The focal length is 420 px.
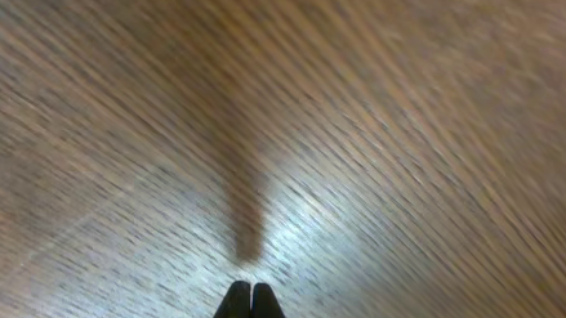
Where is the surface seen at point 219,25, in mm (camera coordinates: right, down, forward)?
(-11, -23, 71)

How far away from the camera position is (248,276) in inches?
4.12

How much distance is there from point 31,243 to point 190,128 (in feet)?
0.160

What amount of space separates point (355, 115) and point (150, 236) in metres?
0.053

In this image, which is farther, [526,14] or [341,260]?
[341,260]

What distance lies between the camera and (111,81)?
75 millimetres

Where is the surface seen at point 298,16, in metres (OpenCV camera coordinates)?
(0.003, -0.025, 0.072)

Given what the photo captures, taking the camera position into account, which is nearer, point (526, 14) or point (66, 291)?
point (526, 14)

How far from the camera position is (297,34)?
74 millimetres

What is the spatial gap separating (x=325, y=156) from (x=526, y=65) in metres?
0.042

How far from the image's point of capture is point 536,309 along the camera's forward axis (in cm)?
12.3

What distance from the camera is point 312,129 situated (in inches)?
3.32

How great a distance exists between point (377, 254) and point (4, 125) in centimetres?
8.7

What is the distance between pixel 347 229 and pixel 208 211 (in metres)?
0.033

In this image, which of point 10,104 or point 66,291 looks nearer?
point 10,104

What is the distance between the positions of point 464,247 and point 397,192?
0.090 feet

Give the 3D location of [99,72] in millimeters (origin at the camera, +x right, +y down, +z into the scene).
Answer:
(-33, -16, 74)

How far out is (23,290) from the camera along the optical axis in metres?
0.101

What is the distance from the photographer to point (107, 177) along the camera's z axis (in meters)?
0.085

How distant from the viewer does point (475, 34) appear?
0.254 ft

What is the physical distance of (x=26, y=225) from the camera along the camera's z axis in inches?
3.54
